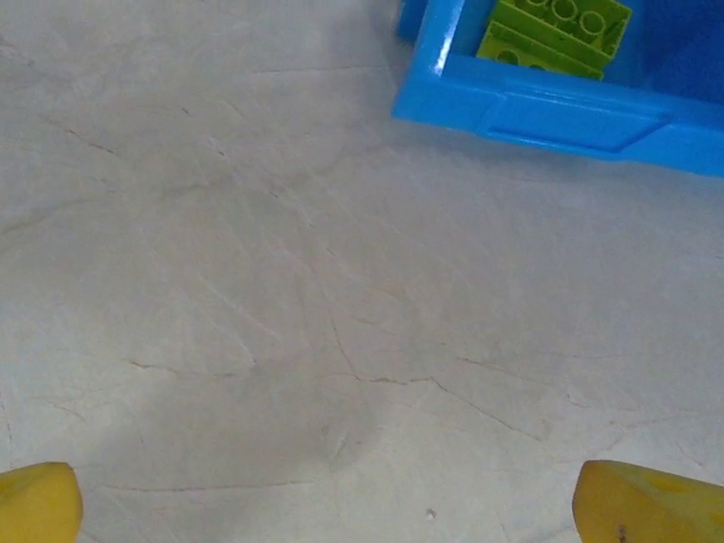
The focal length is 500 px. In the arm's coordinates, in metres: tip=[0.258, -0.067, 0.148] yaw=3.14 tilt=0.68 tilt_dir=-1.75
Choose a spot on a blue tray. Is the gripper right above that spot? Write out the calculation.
Blue tray: pixel (660, 106)
Going straight down, the gripper lands at: (283, 443)
Offset right in the picture ≈ 0.152 m
Offset up in the picture ≈ 0.136 m
Picture right, in the arm's axes = (cos(yaw), sin(yaw)) = (cos(3.14), sin(3.14)) = (-1.000, 0.002)
Picture up, in the arm's axes = (-sin(yaw), cos(yaw)) = (-0.002, -1.000)
Move = offset right · picture right + offset up · picture up = 0.152 · (-1.000, 0.002) + 0.136 · (-0.002, -1.000) = (-0.152, -0.136) m
Goal = tip + move = (0.258, -0.067) + (-0.152, -0.136) = (0.106, -0.203) m
Distance to move = √((-0.152)² + (-0.136)²) = 0.204 m
Lined up (within 0.02 m)? 0.204 ≥ 0.02, so no
